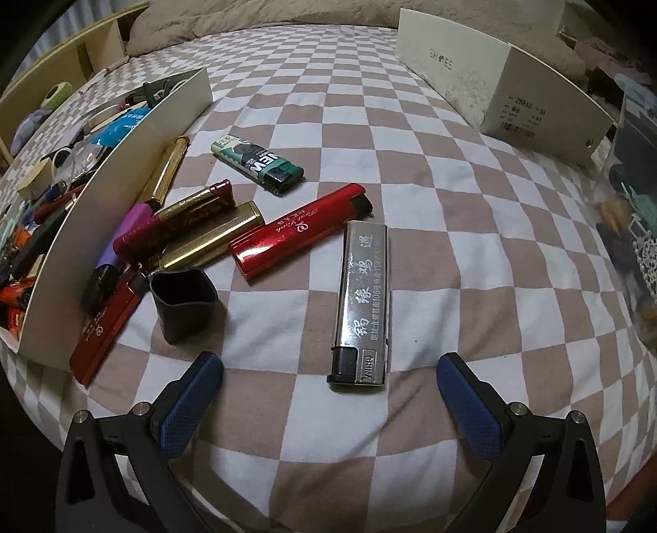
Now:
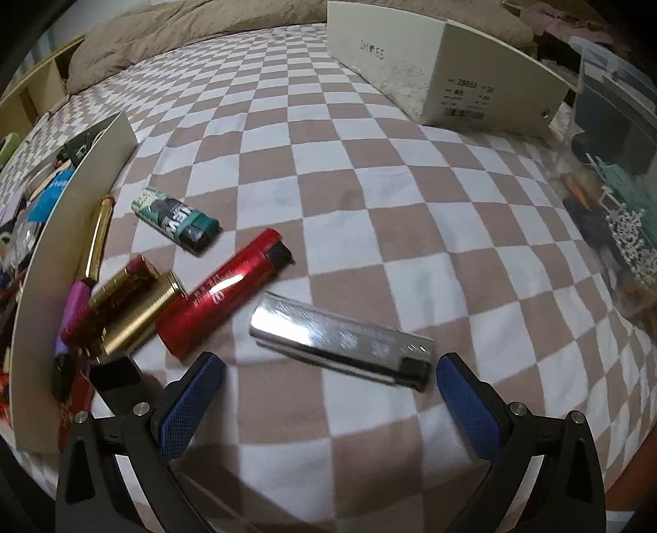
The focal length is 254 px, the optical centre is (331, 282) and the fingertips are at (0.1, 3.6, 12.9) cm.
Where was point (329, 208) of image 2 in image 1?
[403, 181]
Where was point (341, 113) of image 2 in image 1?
[411, 109]
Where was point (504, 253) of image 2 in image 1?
[544, 248]
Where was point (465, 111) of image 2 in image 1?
[519, 128]
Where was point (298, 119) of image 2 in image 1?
[374, 106]
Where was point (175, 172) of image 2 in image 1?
[257, 128]
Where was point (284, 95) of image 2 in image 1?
[359, 85]
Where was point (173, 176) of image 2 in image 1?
[254, 130]
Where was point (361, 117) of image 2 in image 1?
[429, 116]
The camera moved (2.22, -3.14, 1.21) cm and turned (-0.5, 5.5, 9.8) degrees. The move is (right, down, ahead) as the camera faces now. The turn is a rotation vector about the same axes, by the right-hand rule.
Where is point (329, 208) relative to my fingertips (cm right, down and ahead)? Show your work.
Match in image 1: (403, 181)
Lens distortion: too large to triangulate
Depth ≈ 14.4 cm
Right of the camera = (x - centre x) · depth / focal length = (329 - 331) · 14.4 / 254 = -0.1 cm
Down from the camera = (y - centre y) · depth / focal length = (208 - 282) · 14.4 / 254 = -4.2 cm
From the fingertips = (right, down, depth) - fingertips = (-0.1, -4.2, 14.4) - (0.1, 3.6, 12.9) = (-0.2, -7.8, 1.5) cm
Between the fingers? no
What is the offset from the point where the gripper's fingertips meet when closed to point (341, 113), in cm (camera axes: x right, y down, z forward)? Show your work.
Match in image 1: (411, 109)
Lens distortion: too large to triangulate
Depth ≈ 19.9 cm
Right of the camera ≈ 0.9 cm
Down from the camera ≈ -15.8 cm
From the fingertips = (right, down, depth) - fingertips = (0.9, -15.8, 19.9) - (0.1, 3.6, 12.9) = (0.8, -19.4, 7.0) cm
Between the fingers? no
